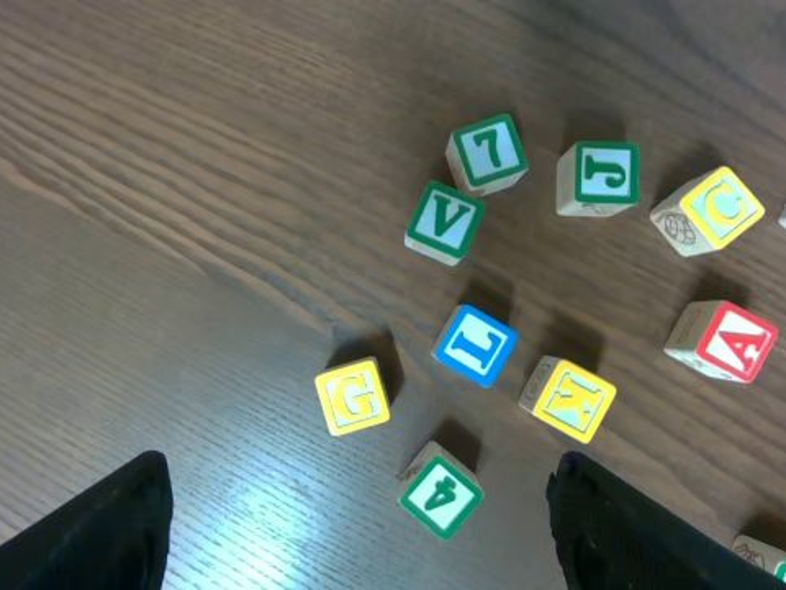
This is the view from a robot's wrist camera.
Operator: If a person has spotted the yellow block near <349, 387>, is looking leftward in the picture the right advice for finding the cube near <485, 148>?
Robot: No.
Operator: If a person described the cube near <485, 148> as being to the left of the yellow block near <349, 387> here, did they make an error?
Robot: Yes.
